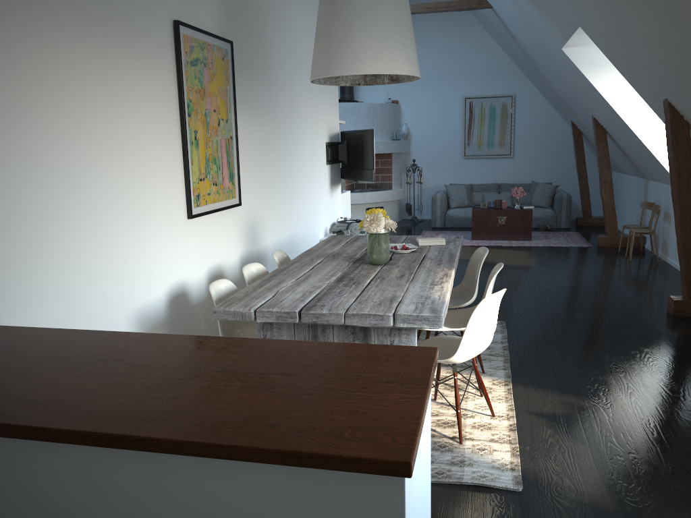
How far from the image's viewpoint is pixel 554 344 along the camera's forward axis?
4.62 m

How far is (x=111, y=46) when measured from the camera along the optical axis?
9.72ft

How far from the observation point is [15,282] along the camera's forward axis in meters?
2.39

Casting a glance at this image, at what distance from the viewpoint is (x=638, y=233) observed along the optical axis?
25.0 ft

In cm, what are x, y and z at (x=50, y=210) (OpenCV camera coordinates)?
(-127, -21, 257)

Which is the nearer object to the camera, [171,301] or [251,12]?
[171,301]

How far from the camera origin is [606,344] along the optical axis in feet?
15.0

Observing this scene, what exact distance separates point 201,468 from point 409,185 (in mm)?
11142

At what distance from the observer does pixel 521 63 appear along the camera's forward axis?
1057 centimetres

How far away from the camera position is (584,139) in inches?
428

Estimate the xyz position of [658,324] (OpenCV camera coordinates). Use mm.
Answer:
(2639, 549, 5049)

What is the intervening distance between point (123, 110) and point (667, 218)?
6.85 metres

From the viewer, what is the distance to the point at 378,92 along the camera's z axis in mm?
12031

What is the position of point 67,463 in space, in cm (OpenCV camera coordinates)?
(-69, 51, 150)

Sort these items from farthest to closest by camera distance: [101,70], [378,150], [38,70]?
[378,150] > [101,70] > [38,70]

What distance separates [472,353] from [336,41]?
1927mm

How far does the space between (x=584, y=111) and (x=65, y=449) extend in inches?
346

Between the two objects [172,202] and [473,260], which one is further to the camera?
[473,260]

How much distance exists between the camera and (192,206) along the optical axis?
3.77 metres

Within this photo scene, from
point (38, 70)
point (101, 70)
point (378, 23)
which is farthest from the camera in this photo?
point (378, 23)

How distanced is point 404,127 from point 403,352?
10.4m

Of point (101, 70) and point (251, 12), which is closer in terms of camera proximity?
point (101, 70)

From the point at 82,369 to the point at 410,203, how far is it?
35.5ft
